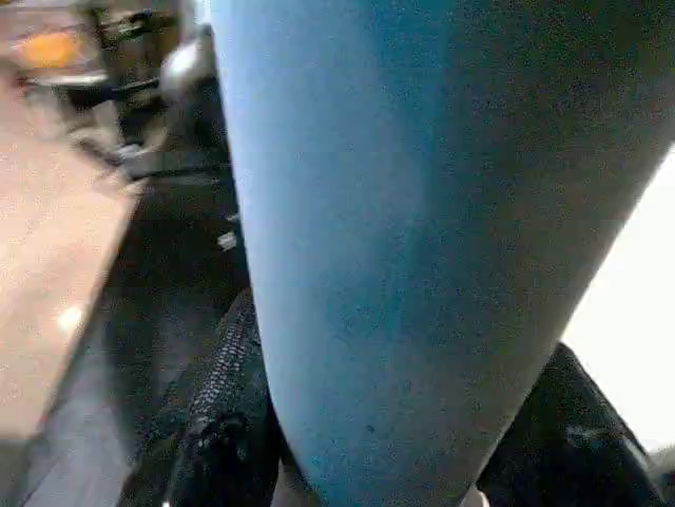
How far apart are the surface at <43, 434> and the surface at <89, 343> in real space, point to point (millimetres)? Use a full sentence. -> Taking depth into account, the surface at <43, 434> and the surface at <89, 343> are 37 mm apart.
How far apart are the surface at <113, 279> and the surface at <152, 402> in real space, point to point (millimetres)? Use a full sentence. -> Taking depth into account, the surface at <113, 279> and the surface at <152, 402> are 70 mm apart.
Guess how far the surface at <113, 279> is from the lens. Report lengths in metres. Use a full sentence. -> The camera is separated from the surface at <113, 279> by 0.190 m.
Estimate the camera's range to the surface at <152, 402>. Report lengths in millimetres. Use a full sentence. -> In camera coordinates, the surface at <152, 402> has a depth of 148 mm.
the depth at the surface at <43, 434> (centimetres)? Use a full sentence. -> In camera coordinates, the surface at <43, 434> has a depth of 13.5 cm.
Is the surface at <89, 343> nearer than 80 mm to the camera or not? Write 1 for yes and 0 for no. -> 0
